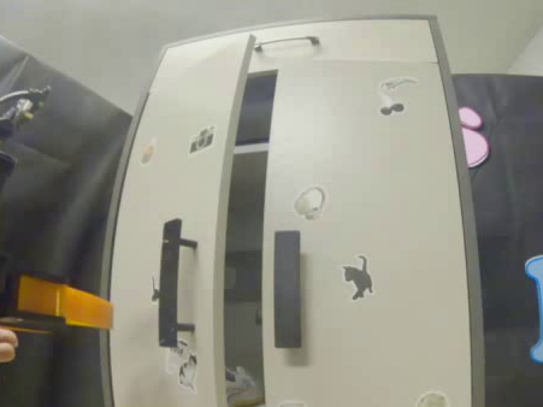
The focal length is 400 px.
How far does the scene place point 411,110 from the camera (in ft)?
1.852

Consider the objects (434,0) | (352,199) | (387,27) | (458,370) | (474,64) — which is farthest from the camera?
(474,64)

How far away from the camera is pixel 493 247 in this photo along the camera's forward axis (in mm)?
919

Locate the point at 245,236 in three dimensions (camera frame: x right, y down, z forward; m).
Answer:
(-0.060, 0.082, 0.872)

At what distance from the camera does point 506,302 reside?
852 mm

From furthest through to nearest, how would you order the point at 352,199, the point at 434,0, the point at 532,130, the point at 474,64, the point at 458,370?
the point at 474,64 → the point at 434,0 → the point at 532,130 → the point at 352,199 → the point at 458,370

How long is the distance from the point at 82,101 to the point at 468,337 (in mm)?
1396

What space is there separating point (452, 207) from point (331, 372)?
296mm

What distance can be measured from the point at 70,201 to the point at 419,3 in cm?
196.6

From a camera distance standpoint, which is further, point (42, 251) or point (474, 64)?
point (474, 64)

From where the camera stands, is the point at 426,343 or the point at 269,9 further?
the point at 269,9

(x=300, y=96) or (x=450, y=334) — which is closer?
(x=450, y=334)

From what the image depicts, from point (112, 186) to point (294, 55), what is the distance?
93.9 cm

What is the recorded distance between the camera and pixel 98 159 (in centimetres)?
131.0

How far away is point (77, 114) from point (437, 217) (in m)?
1.234

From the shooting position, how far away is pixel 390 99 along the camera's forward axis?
58.2 centimetres

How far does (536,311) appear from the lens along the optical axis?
0.804 meters

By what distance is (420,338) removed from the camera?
41.6 centimetres

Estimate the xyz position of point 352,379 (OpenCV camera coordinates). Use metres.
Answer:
(0.091, 0.239, 0.411)

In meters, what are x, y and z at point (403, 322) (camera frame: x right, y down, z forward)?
(0.160, 0.163, 0.429)

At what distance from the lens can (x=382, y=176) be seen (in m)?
0.522

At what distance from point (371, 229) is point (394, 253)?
1.85 inches

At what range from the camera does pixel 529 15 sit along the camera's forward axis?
1683mm
